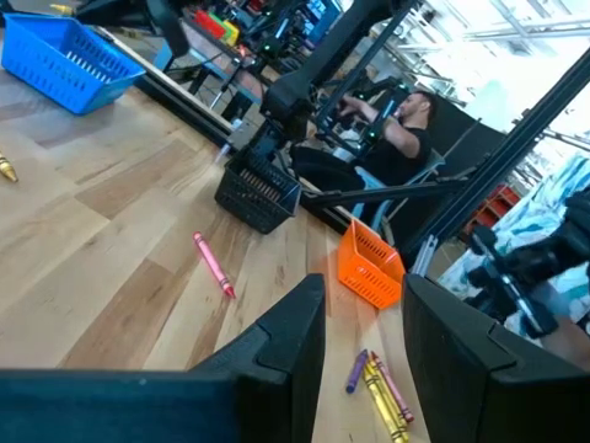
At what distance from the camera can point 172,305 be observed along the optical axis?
34.9cm

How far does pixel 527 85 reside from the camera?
360.3 cm

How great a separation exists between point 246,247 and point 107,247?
0.596 ft

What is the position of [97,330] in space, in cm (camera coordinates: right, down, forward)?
(-13.6, 7.5, 28.7)

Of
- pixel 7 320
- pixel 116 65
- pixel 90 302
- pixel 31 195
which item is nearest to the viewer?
pixel 7 320

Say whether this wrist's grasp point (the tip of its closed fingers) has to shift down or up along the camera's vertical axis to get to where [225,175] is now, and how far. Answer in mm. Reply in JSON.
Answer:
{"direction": "up", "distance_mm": 80}

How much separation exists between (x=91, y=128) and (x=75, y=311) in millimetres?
285

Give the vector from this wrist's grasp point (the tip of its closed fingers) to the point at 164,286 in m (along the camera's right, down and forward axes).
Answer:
(-0.135, 0.037, 0.254)

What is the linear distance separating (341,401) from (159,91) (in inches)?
23.37

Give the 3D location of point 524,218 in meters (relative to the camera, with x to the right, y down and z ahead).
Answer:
(1.122, -0.015, 1.843)

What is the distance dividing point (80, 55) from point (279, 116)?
302 mm

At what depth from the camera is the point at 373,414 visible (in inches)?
15.77

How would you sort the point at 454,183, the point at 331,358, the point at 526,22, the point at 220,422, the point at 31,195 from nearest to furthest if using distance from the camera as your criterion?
the point at 220,422 < the point at 31,195 < the point at 331,358 < the point at 454,183 < the point at 526,22

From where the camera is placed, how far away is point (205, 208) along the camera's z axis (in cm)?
52.4

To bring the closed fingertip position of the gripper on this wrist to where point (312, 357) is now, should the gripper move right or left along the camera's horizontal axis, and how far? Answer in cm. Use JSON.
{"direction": "left", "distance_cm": 1.7}

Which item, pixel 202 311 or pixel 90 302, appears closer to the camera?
pixel 90 302

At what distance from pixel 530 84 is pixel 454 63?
30.98 inches

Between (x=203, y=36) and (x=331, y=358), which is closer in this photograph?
(x=331, y=358)

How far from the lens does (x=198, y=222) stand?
48.5 centimetres

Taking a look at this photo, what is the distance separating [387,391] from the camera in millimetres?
436

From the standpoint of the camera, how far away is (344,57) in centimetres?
68.5

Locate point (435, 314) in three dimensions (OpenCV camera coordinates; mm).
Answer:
(28, 19, 77)

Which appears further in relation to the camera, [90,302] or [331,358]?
[331,358]

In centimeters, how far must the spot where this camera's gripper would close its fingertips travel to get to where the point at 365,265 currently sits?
49.2

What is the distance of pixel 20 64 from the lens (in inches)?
18.39

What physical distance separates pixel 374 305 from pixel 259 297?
9.60 inches

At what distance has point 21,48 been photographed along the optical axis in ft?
1.50
